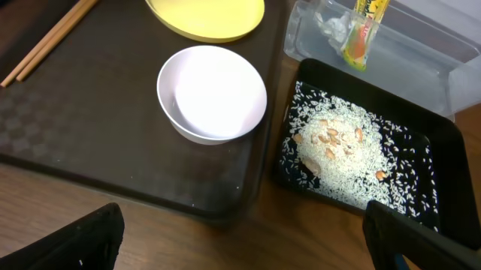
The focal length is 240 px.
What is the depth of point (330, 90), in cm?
37.0
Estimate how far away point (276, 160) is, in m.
0.301
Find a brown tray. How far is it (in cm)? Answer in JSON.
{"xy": [87, 131], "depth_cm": 25.8}
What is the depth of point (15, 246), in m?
0.207
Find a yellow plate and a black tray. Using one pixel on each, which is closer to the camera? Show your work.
Yellow plate: pixel (211, 21), depth ≈ 36.5 cm
Black tray: pixel (456, 222), depth ≈ 31.4 cm
Depths: 31.4 < 36.5
Closer: black tray
